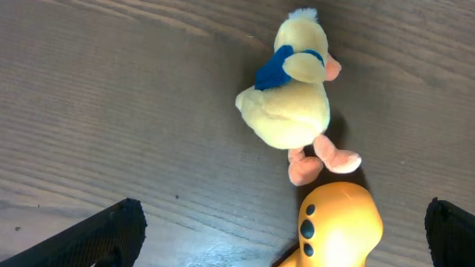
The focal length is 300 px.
Ranking the objects by how close they appear to the image's bottom edge, closest first, does the yellow plush duck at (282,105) rank above the orange toy animal?
Answer: No
Moving the orange toy animal the least distance sideways to touch a side border, which border, right or left, would it touch?
Answer: Right
Ranked by vertical place in the image, with rank 1 nearest the top edge, which of the yellow plush duck or the orange toy animal has the higher-numbered rank?
Answer: The orange toy animal
